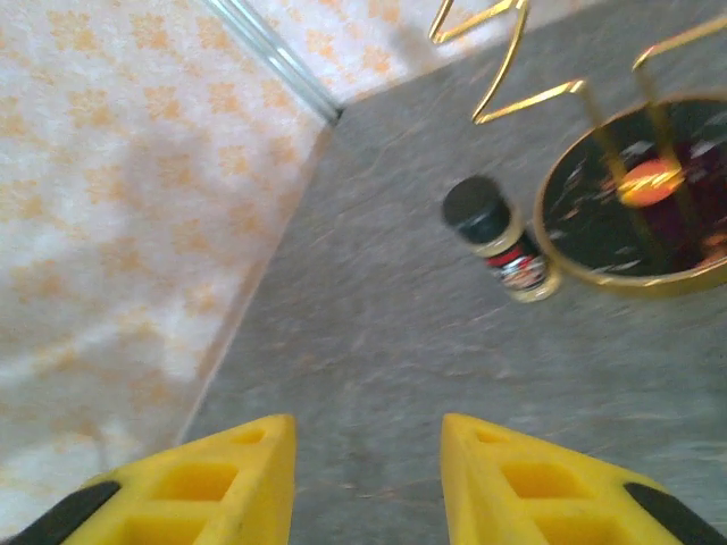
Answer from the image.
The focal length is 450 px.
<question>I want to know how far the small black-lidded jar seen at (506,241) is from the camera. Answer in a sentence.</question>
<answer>From where the picture was taken, the small black-lidded jar seen at (506,241) is about 0.285 meters away.</answer>
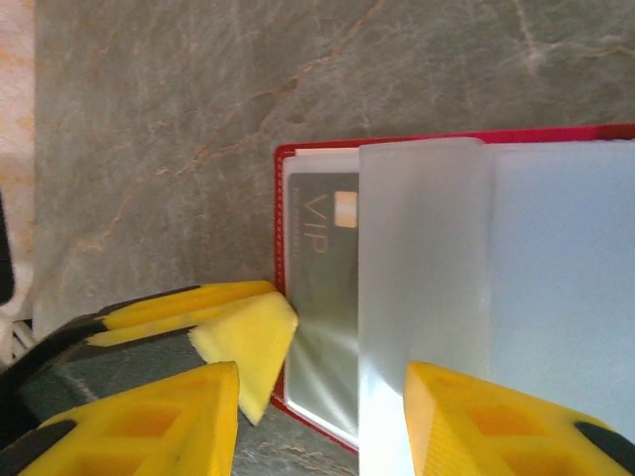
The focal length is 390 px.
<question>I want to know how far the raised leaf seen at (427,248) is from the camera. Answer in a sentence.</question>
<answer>From where the picture was taken, the raised leaf seen at (427,248) is about 0.097 meters away.</answer>
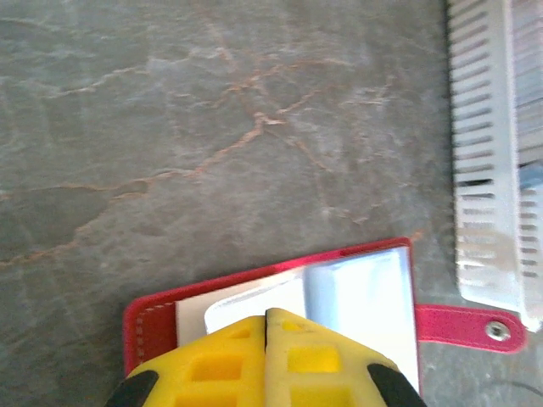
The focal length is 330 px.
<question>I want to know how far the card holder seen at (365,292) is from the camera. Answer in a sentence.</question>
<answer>From where the picture was taken, the card holder seen at (365,292) is about 0.159 meters away.</answer>
